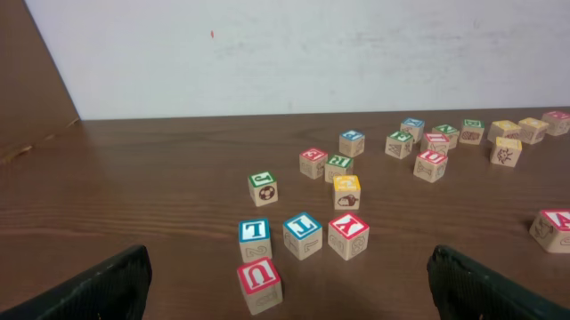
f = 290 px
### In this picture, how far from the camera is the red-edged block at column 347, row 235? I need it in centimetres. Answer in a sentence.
The scene depth at the red-edged block at column 347, row 235 is 28.0 cm.

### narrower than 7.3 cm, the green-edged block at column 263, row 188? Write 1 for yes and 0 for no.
1

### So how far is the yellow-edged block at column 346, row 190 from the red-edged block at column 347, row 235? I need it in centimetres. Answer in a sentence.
The distance of the yellow-edged block at column 346, row 190 from the red-edged block at column 347, row 235 is about 7.1 cm.

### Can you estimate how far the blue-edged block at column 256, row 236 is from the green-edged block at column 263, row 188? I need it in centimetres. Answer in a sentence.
The vector from the green-edged block at column 263, row 188 to the blue-edged block at column 256, row 236 has a length of 8.2 cm.

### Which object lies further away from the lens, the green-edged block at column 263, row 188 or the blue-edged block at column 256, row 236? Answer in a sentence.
Comparing the green-edged block at column 263, row 188 with the blue-edged block at column 256, row 236, the object at greater depth is the green-edged block.

